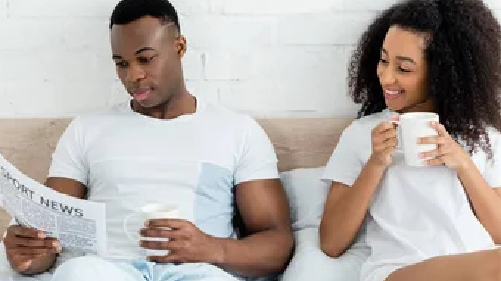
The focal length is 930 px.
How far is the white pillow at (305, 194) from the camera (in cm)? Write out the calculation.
Endpoints: (303, 168), (303, 228)
Physical size ≈ 13.3 cm
Size in the image = 228 - 168 = 60 px
Depth = focal length * physical size / size in the image = 930 * 13.3 / 60 = 206.2 cm
